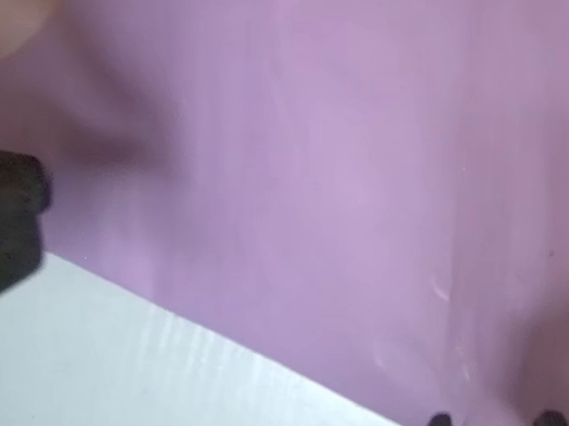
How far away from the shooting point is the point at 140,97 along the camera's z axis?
16.4cm

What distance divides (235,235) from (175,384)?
4.4cm

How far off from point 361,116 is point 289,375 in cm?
6.6

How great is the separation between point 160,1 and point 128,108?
0.03m

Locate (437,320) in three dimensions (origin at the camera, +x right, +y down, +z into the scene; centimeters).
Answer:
(3.5, 2.4, 12.9)

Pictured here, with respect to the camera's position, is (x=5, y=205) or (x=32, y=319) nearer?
(x=5, y=205)

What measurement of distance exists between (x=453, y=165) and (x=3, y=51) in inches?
5.39

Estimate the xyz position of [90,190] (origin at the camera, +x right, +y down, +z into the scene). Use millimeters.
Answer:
(-48, -7, 180)

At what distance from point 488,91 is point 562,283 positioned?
0.04 m

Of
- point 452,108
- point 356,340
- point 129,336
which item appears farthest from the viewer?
point 129,336

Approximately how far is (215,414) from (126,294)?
0.128 ft

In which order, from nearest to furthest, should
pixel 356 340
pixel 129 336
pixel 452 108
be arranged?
pixel 452 108, pixel 356 340, pixel 129 336

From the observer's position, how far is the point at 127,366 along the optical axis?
0.18 metres

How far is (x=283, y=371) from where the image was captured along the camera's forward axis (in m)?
0.16

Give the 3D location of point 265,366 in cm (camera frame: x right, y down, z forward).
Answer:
(-0.2, 3.6, 15.8)

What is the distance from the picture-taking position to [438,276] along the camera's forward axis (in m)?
0.13

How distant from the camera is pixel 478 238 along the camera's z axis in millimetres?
120

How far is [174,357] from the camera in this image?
0.17 m

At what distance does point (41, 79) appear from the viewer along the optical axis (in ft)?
0.60

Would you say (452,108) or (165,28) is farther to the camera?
(165,28)

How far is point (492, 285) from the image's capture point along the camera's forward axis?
12.0cm

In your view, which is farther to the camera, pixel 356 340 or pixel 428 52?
pixel 356 340

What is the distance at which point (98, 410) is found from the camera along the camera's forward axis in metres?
0.19
